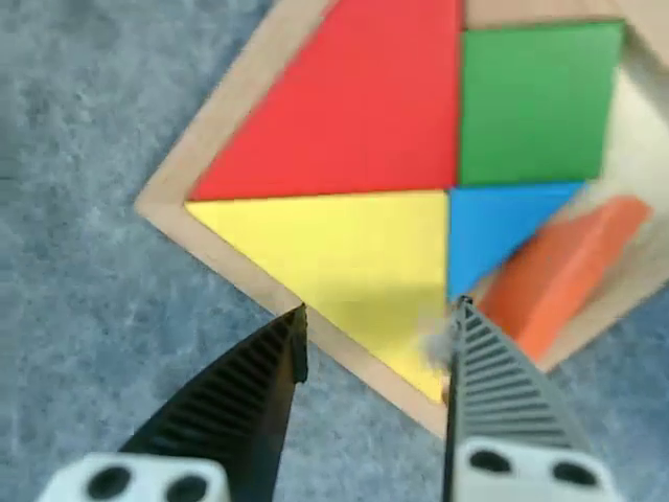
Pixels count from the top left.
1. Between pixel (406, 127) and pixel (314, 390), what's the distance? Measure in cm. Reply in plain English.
The distance from pixel (406, 127) to pixel (314, 390) is 9.2 centimeters.
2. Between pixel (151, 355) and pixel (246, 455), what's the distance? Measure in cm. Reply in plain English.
The distance from pixel (151, 355) to pixel (246, 455) is 8.4 centimeters.
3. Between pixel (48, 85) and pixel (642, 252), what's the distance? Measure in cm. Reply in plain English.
The distance from pixel (48, 85) to pixel (642, 252) is 16.4 centimeters.
